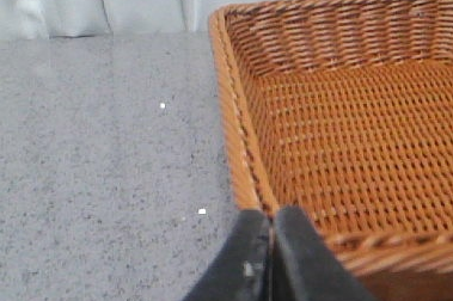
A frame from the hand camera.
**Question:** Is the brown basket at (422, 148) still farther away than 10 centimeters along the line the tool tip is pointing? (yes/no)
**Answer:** yes

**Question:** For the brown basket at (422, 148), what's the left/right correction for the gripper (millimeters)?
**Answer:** About 101 millimeters to the right, I think.

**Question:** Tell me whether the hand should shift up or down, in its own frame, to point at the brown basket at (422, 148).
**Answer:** The gripper should go down.

